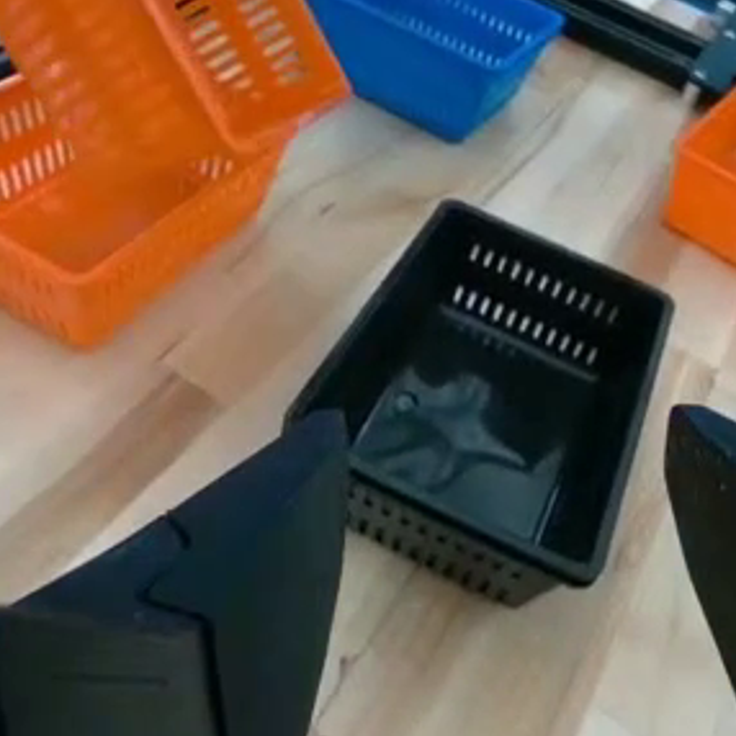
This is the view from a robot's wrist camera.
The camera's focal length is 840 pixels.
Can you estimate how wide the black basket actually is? 112 mm.
